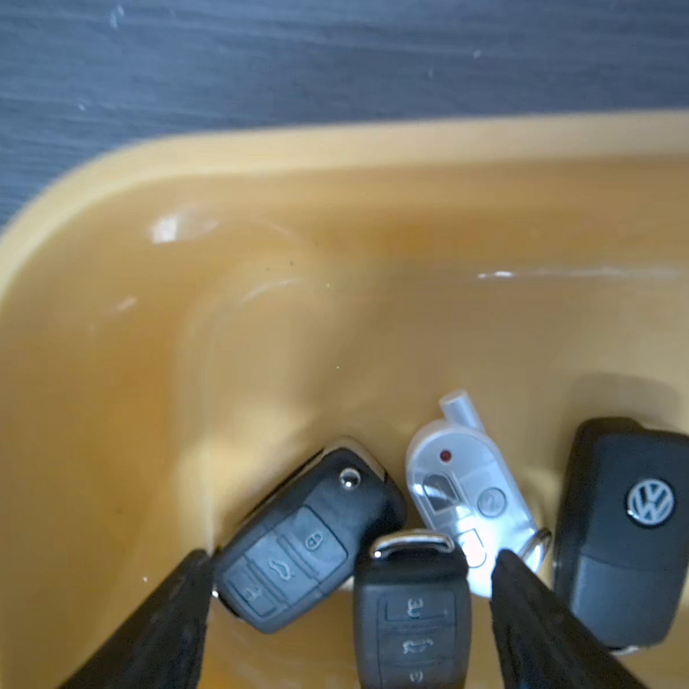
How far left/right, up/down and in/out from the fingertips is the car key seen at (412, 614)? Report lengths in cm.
Right by 1.2 cm / down by 1.5 cm / back by 0.2 cm.

